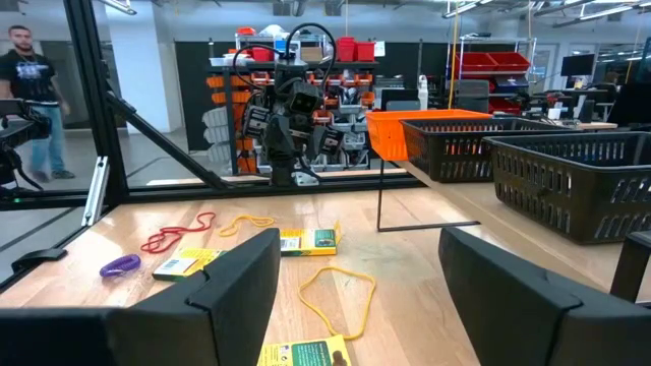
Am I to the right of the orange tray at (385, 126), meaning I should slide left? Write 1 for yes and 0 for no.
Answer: 0
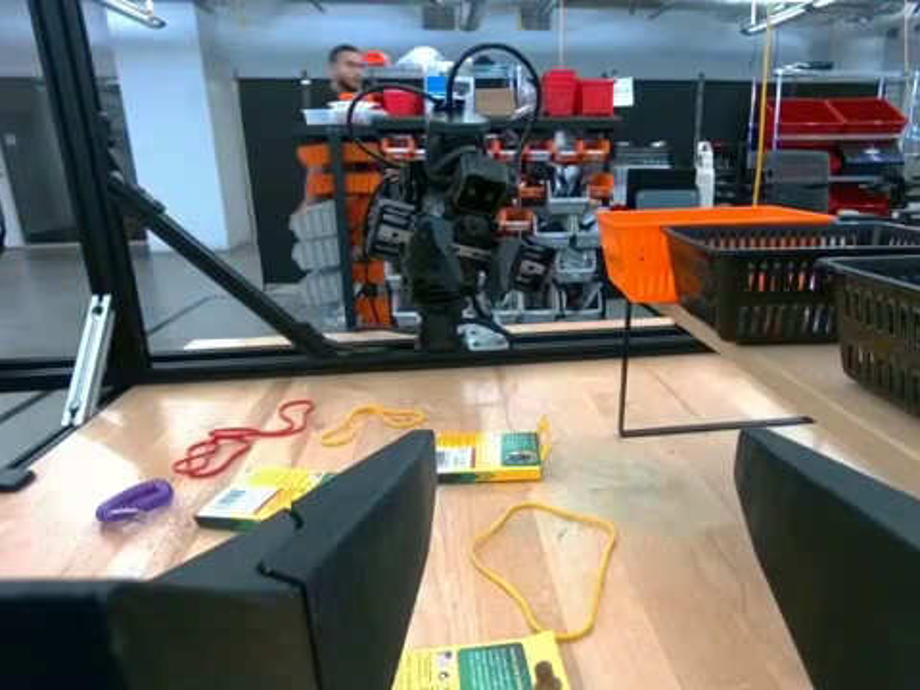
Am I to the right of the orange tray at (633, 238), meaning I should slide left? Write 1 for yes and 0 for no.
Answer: 0
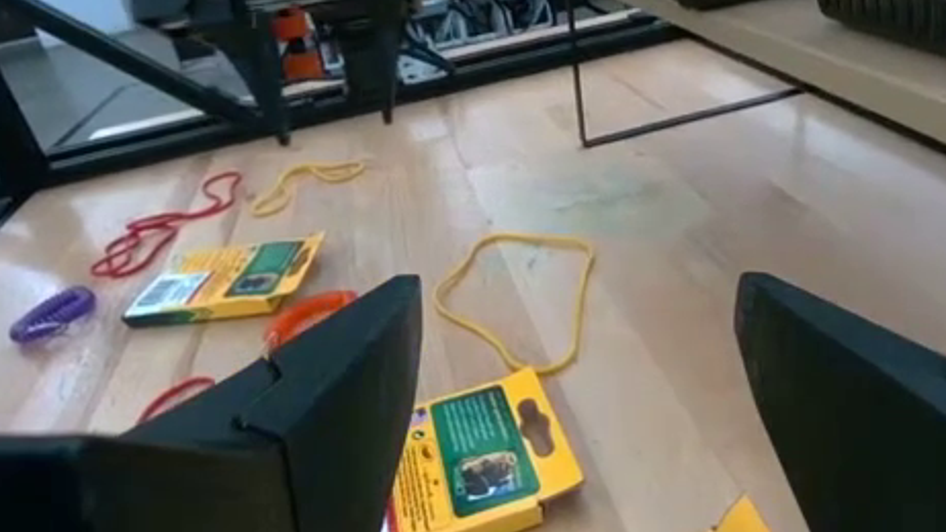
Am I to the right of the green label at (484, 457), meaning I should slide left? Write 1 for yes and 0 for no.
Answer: 1
